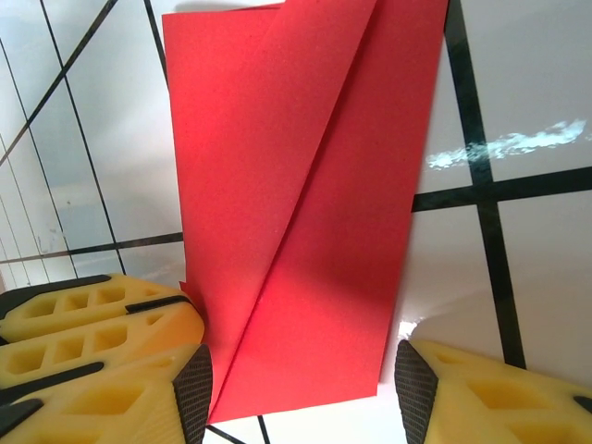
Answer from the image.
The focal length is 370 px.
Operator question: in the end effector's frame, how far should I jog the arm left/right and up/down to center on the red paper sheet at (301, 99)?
left by 1 mm and up by 60 mm

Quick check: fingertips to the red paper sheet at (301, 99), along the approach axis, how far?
30 mm

